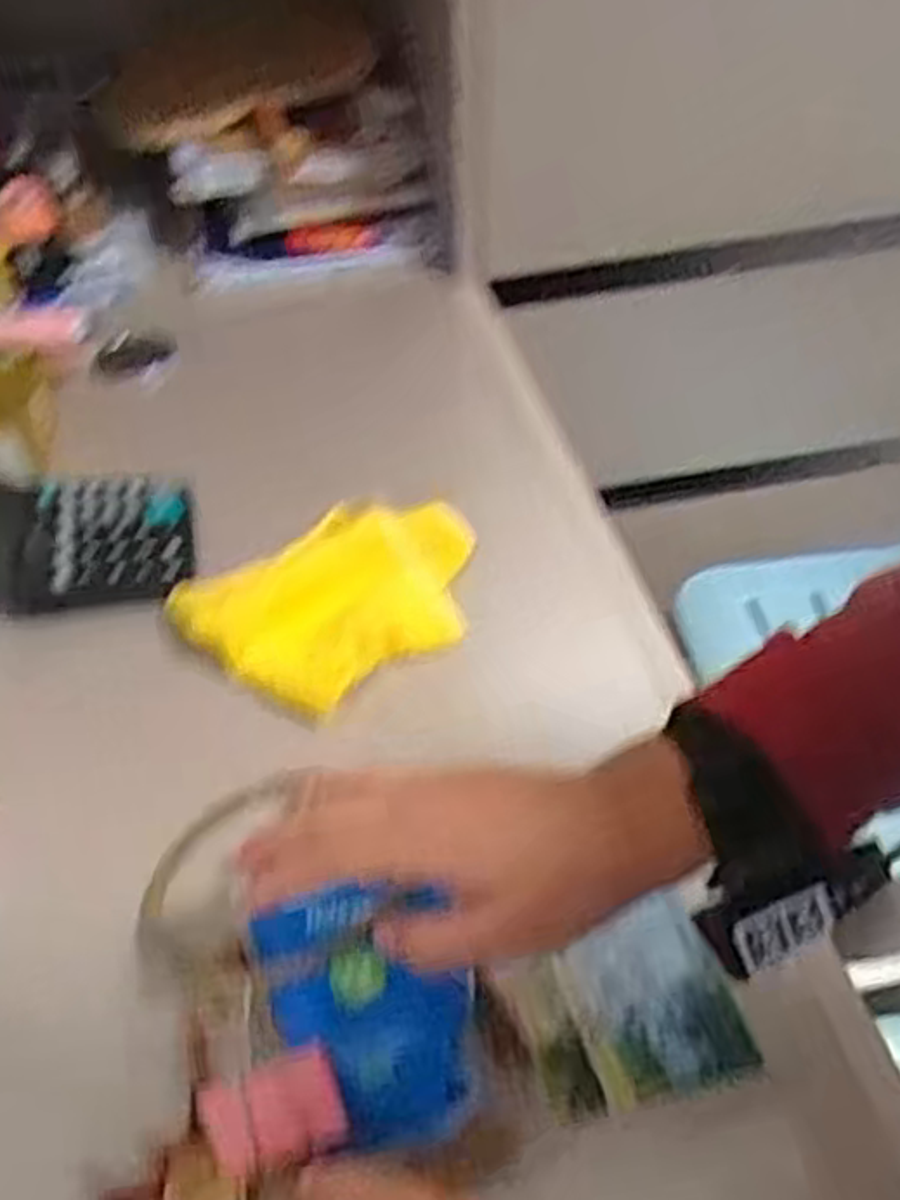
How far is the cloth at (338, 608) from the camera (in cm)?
65.0
